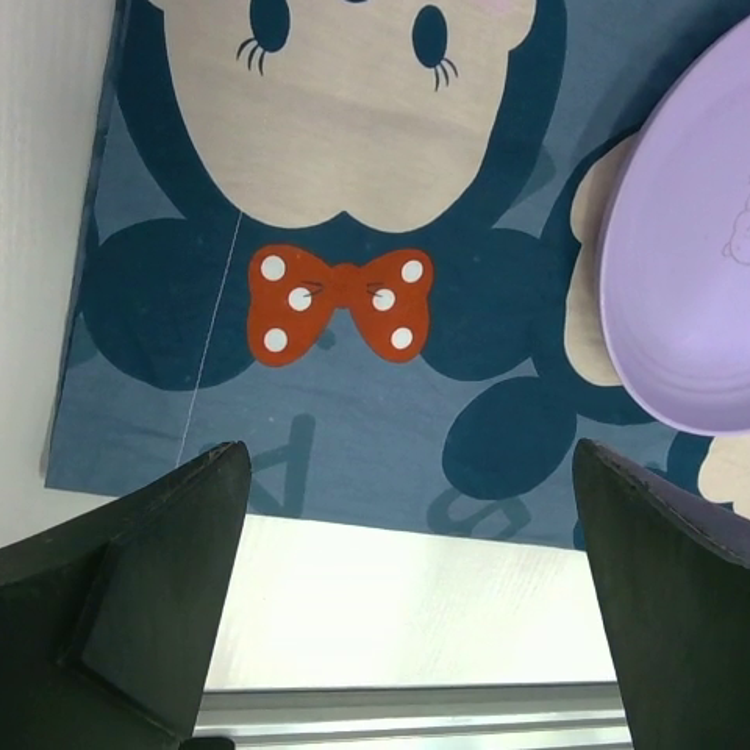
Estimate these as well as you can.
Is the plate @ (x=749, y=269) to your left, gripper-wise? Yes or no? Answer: no
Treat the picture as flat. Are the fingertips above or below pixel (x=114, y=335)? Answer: In the picture, the fingertips are below pixel (x=114, y=335).
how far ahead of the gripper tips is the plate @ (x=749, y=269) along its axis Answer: I'd say 0.146 meters.
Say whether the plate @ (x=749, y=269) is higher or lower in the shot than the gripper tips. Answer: In the shot, the plate @ (x=749, y=269) appears higher than the gripper tips.
